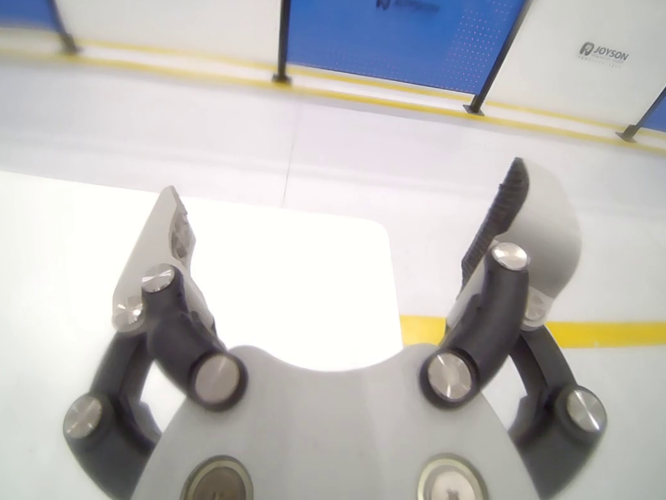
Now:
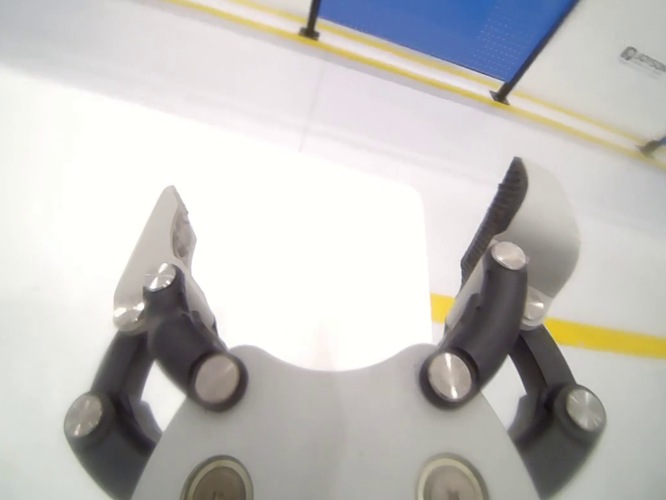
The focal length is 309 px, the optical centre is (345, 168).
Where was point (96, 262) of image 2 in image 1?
[76, 343]
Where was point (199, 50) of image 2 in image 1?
[177, 111]
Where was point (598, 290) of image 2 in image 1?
[602, 284]
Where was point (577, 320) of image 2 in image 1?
[587, 318]
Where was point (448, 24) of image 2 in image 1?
[411, 50]
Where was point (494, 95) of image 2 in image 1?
[468, 108]
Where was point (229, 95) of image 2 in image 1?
[211, 150]
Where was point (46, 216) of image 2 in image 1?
[27, 305]
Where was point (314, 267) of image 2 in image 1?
[283, 317]
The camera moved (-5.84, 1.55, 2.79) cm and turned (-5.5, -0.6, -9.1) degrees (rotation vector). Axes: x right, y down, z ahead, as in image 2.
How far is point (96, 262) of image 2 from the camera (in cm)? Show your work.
Same point in image 1: (76, 343)
Lens distortion: too large to triangulate
Depth ~ 28.9 cm
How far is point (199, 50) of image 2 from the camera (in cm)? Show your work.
Same point in image 1: (177, 111)
Lens distortion: small
With the camera's turn undone = (177, 111) rotated by (5.5, 0.6, 9.1) degrees = (190, 54)
Shift in x = 190 - 199 = -9 px, too small to triangulate
Depth ~ 158.0 cm
